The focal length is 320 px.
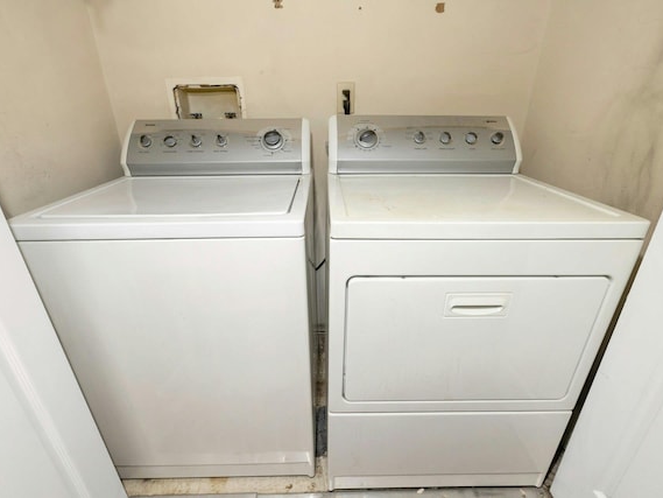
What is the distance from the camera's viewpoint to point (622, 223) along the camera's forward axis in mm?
708

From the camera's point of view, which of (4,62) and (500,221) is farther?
(4,62)

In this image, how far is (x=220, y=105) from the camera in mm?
1480

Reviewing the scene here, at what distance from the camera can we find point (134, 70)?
137 centimetres

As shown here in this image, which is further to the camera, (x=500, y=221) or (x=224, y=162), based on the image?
(x=224, y=162)

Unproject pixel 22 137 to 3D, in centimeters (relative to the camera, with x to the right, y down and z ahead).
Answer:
(-92, -34, 97)

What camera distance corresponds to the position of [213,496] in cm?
112

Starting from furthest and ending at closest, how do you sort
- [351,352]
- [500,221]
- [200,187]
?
[200,187] → [351,352] → [500,221]

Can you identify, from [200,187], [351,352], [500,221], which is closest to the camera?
[500,221]

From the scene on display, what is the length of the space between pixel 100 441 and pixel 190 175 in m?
0.88

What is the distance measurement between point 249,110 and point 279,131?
320 mm

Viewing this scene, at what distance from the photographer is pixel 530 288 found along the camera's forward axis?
77 centimetres

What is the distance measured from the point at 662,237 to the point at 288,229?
0.80 metres

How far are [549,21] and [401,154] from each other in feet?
2.84

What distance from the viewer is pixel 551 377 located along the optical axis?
0.89m

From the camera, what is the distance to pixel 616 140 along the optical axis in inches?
40.6

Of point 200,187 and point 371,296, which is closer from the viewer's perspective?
point 371,296

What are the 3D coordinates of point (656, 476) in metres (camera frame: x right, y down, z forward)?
(0.70, 0.49, 0.69)

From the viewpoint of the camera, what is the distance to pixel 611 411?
824mm

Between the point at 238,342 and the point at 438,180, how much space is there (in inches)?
32.7

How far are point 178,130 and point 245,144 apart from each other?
0.88 ft

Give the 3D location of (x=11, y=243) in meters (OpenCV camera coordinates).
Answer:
(-0.62, -0.01, 0.63)

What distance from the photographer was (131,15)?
1.30 m
